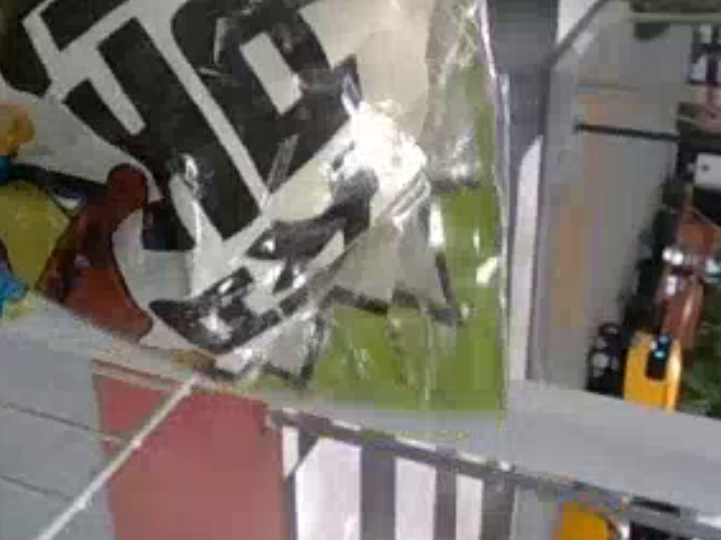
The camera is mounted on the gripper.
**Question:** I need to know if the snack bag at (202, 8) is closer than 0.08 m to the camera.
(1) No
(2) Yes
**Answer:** (1)

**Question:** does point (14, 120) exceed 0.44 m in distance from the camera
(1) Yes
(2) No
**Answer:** (2)

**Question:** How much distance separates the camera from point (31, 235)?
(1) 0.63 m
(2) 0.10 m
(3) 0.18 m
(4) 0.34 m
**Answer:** (3)

